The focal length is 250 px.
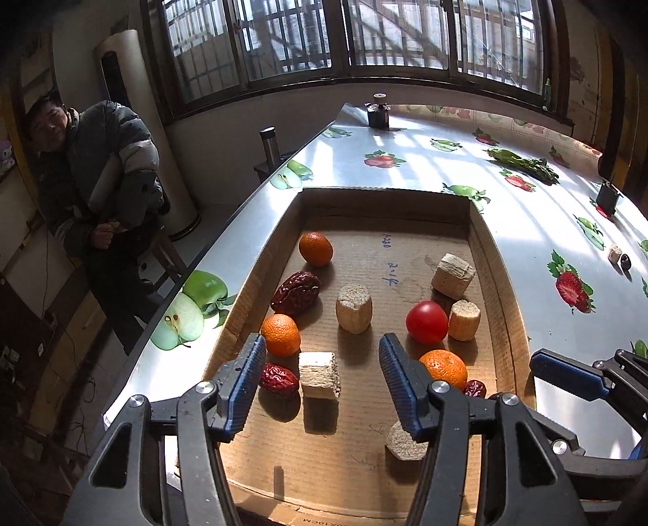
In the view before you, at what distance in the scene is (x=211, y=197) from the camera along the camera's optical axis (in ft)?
5.87

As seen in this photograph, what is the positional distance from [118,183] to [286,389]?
892 mm

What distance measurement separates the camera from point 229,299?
224 millimetres

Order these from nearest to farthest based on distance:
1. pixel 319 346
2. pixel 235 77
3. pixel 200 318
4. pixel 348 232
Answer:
pixel 319 346
pixel 200 318
pixel 348 232
pixel 235 77

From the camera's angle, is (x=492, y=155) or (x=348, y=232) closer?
(x=348, y=232)

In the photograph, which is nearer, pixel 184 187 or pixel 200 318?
pixel 200 318

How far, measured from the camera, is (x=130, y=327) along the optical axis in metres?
0.72

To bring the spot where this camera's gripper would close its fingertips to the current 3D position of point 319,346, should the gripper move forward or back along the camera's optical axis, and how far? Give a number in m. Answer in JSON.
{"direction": "forward", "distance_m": 0.051}

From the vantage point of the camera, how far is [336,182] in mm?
364

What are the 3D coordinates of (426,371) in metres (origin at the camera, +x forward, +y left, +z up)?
(0.084, -0.039, -0.038)

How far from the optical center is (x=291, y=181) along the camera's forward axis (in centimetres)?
35.5

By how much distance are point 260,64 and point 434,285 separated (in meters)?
1.70

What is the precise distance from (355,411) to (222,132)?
68.38 inches

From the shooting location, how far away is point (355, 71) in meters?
1.05

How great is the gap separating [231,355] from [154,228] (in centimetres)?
93.7

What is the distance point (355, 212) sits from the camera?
284 millimetres

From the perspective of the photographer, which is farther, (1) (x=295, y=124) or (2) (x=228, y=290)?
(1) (x=295, y=124)

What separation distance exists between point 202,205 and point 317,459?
7.003 ft

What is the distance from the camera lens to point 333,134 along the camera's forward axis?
0.52m

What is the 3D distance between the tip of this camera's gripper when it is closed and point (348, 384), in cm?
5.3

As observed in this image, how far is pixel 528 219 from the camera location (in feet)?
0.84

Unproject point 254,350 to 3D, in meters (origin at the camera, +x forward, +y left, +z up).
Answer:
(0.105, 0.031, -0.035)

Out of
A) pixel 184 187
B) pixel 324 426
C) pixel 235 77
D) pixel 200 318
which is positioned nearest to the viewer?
pixel 324 426

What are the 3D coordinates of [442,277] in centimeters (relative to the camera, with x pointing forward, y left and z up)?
(18.1, -9.4, -0.4)

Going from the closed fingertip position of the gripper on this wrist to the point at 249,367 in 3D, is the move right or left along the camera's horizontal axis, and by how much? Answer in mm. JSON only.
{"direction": "left", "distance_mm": 30}

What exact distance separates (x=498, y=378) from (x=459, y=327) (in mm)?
53

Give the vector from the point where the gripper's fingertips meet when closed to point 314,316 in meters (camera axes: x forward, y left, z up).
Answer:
(0.070, 0.007, -0.001)
